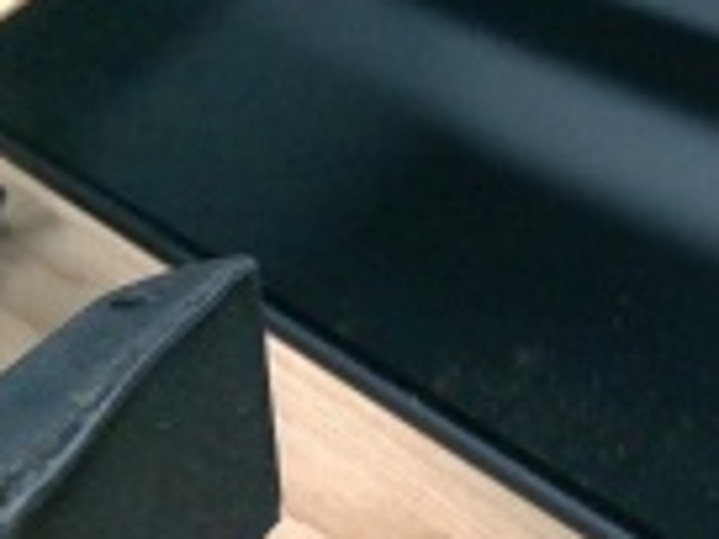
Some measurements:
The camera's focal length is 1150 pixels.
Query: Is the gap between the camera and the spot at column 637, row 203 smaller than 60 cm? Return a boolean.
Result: true
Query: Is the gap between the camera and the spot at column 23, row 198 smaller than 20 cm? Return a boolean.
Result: false
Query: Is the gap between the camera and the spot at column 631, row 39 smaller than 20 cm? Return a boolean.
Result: false
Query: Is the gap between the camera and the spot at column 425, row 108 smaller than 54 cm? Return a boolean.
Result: true
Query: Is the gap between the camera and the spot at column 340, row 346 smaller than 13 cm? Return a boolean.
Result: false
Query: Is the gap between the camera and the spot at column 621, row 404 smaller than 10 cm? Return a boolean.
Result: false
